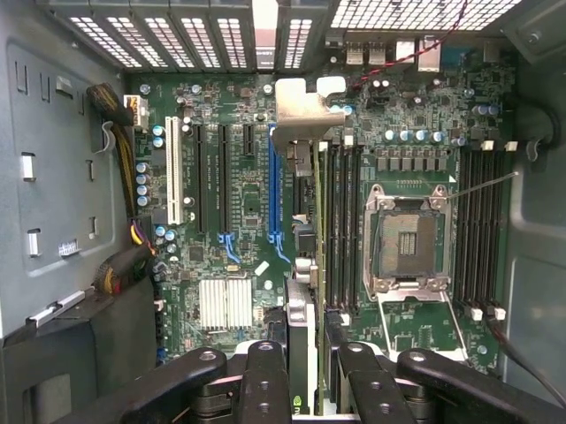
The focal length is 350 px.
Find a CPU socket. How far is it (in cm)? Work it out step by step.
Location: (407, 238)
Edge pixels: (406, 196), (406, 290)
Apparent span = 290 - 196 = 94 px
Physical span ≈ 8.1 cm
Distance = focal length × physical span / apparent span = 350 × 8.1 / 94 = 30.2 cm
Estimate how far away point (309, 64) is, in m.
0.270
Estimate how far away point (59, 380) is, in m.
0.172
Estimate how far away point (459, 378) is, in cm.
8.9
